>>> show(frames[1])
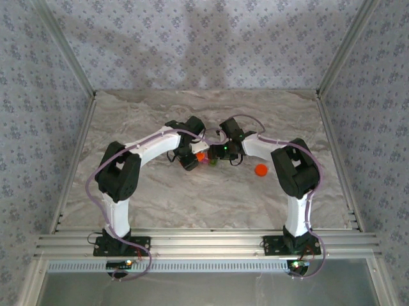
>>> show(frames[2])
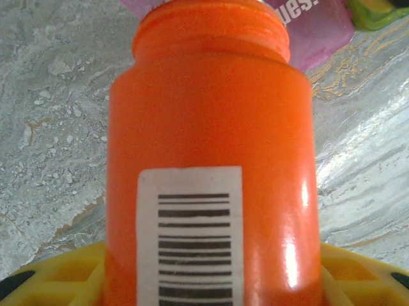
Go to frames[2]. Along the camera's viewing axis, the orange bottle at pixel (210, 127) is 0.06 m out.
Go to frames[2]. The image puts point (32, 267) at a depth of 0.07 m.
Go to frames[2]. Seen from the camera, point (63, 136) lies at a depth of 0.13 m.
